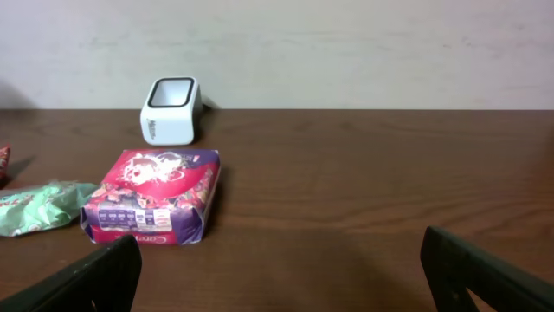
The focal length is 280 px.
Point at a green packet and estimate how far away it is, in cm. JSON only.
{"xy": [39, 208], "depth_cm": 30.5}
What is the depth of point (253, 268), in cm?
27.4
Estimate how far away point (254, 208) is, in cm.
34.6
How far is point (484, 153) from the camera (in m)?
0.430
